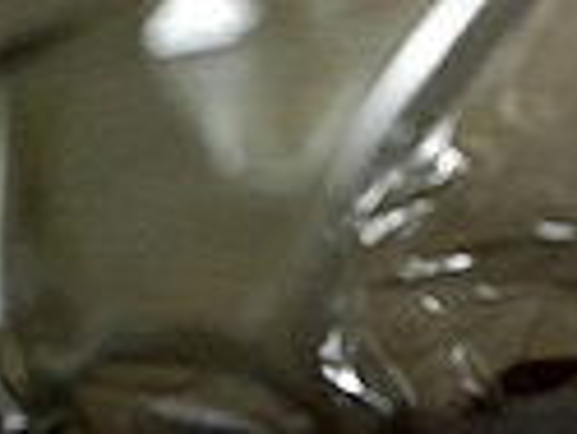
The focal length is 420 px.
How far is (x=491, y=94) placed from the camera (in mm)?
112

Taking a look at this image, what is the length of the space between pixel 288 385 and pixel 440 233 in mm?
56

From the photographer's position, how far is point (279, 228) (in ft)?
0.370

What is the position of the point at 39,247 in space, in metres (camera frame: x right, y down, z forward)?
(-0.069, 0.008, 0.112)

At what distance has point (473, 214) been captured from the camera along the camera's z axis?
112mm

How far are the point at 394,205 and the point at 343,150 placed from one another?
21 millimetres

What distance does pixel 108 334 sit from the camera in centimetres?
11.1

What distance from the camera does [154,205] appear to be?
111mm

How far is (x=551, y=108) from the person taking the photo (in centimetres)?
10.9

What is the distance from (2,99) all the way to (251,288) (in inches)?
3.40

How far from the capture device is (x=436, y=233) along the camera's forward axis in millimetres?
114

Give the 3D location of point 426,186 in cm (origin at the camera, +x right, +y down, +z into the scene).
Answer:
(3.7, -0.8, 11.5)

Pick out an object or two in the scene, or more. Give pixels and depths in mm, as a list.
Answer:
- bag (436,242): 114 mm

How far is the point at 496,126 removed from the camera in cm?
11.1
